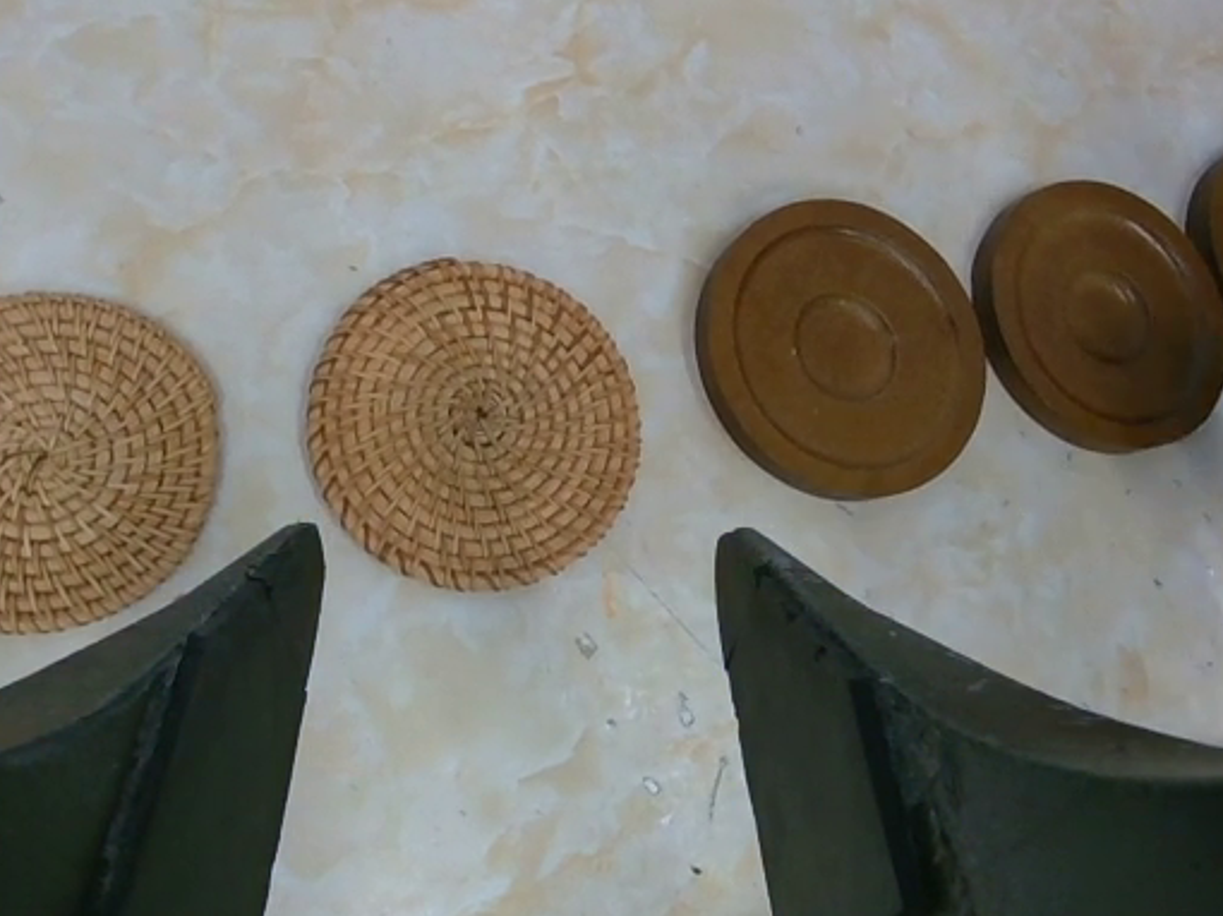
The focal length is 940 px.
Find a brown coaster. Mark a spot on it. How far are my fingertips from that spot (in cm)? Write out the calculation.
Where the fingertips would meet: at (519, 554), depth: about 14.9 cm
Brown coaster: at (34, 454), depth: about 26.6 cm
Ahead = object depth - fingertip depth = 26.6 - 14.9 = 11.7 cm
Right of the fingertips: about -13.8 cm
Down from the fingertips: about -1.3 cm
Total distance = sqrt(ahead^2 + right^2 + down^2) = sqrt(11.7^2 + (-13.8)^2 + (-1.3)^2) = 18.1 cm
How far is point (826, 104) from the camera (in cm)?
36.3
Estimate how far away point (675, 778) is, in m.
0.292
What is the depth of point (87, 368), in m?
0.275
